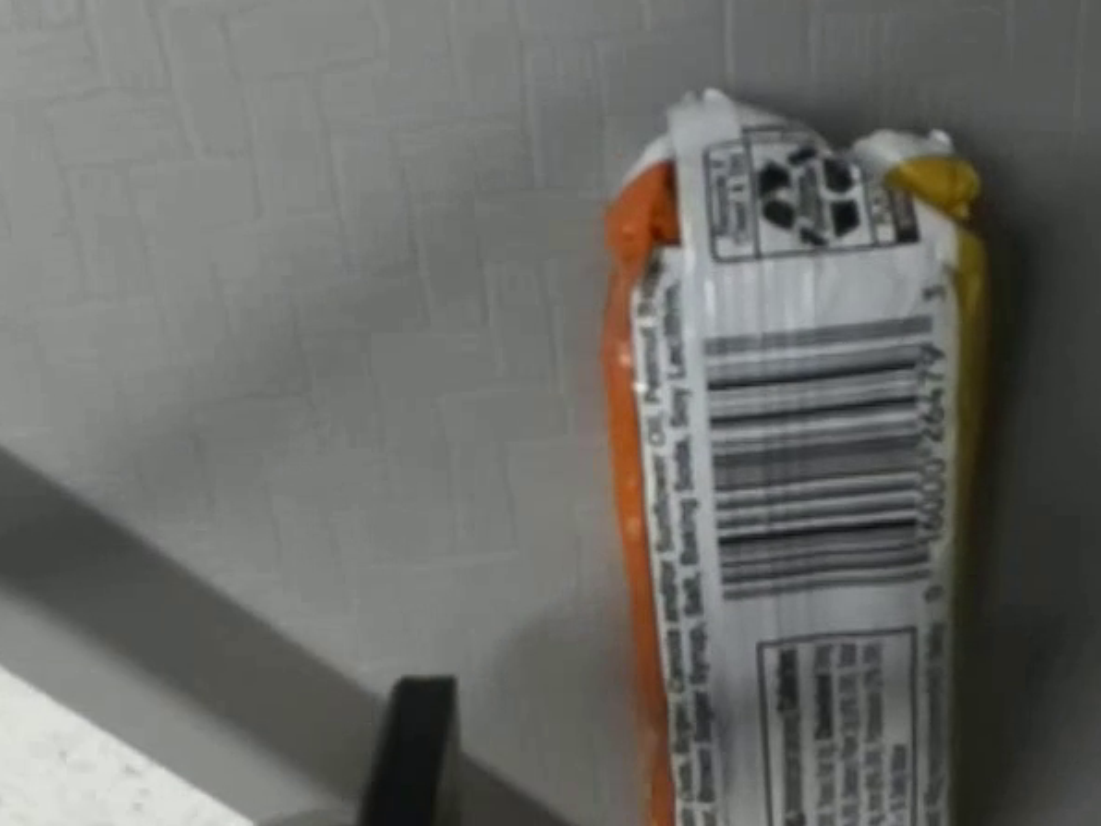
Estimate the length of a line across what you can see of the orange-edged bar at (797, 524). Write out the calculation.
Physical size: about 4.1 cm
Opposite edges: (615, 518), (966, 530)
Apparent size = sqrt((966 - 615)^2 + (530 - 518)^2) = 351 px
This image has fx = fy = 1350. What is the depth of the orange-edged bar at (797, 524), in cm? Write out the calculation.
Distance from the camera = focal length * physical size / apparent size = 1350 * 4.1 / 351 = 15.8 cm
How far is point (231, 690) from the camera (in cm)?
18.9
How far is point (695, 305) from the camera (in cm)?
14.6
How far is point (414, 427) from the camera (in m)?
0.179
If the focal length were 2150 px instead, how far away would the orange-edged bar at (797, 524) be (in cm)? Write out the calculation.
Distance from the camera = focal length * physical size / apparent size = 2150 * 4.1 / 351 = 25.1 cm
